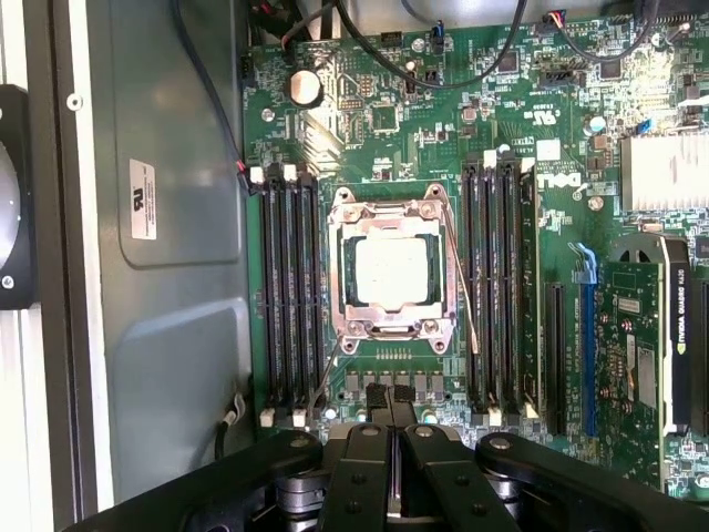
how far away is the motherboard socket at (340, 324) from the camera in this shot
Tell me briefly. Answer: Estimated at 11 in.
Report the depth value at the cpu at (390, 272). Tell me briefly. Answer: 10 in, roughly.
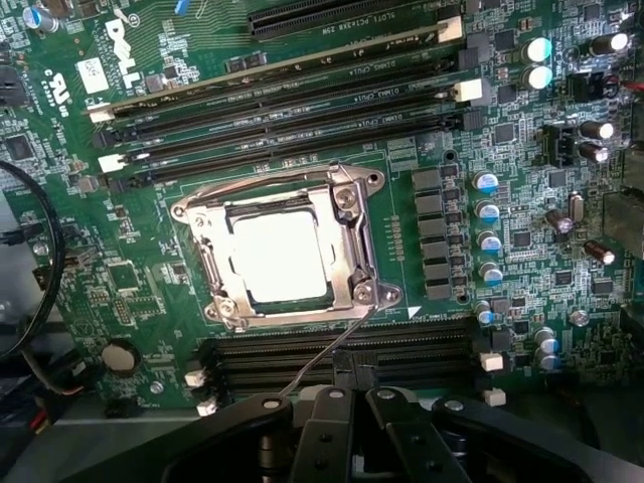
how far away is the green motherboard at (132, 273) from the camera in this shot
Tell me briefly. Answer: Estimated at 8 in.
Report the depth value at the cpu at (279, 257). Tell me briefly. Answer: 7 in, roughly.
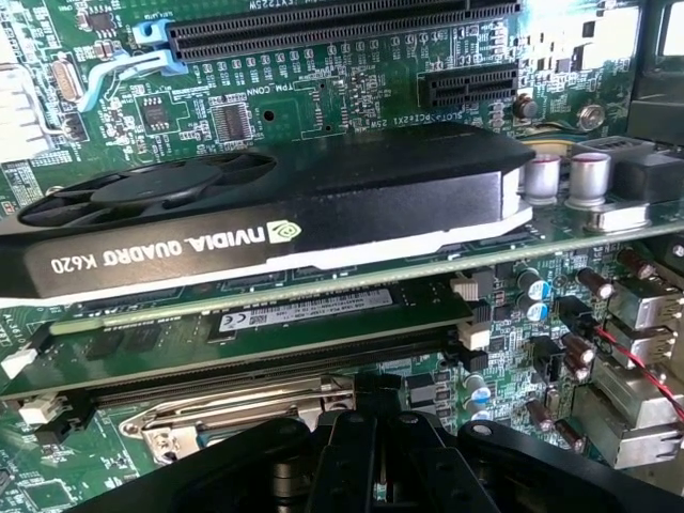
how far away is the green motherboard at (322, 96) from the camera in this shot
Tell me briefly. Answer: Estimated at 5 in.
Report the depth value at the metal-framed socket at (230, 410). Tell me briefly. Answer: 6 in, roughly.
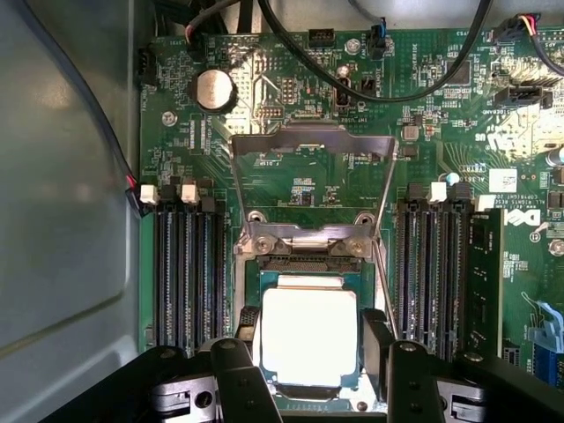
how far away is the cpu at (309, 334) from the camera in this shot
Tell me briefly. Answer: Estimated at 6 in.
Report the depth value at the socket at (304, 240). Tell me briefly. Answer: 7 in, roughly.
